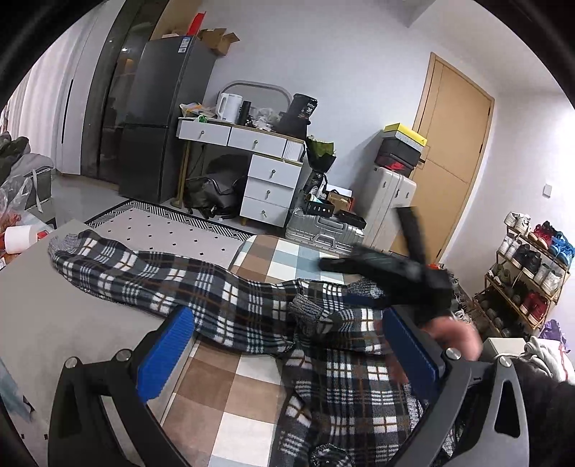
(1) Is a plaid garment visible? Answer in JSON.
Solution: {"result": true}
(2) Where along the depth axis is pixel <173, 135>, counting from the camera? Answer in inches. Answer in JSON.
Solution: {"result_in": 50.1}
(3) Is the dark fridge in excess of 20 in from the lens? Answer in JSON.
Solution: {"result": true}
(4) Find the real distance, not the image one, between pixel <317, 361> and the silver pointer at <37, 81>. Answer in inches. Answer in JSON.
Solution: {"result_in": null}
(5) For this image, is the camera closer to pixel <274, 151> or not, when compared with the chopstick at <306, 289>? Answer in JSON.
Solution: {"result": null}
